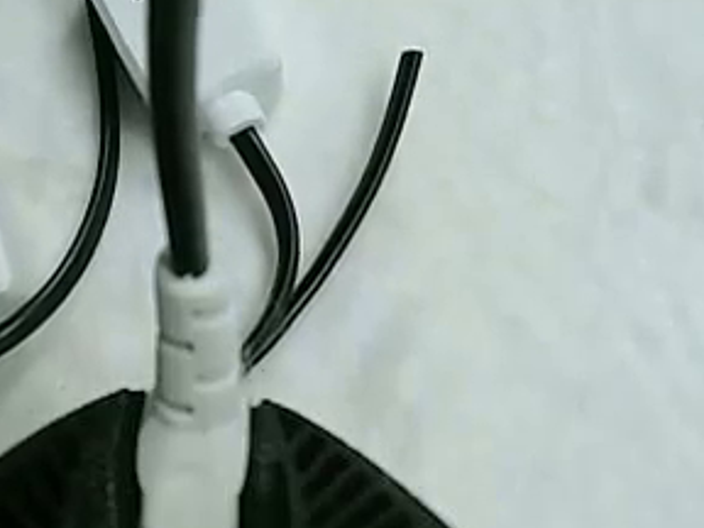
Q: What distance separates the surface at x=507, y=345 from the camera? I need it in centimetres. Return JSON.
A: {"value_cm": 20.7}
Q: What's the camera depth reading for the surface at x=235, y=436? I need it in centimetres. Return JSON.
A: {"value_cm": 12.7}
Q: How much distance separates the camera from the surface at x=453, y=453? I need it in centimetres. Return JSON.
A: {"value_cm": 20.0}
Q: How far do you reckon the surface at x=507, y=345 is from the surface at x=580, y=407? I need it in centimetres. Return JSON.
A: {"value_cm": 1.6}
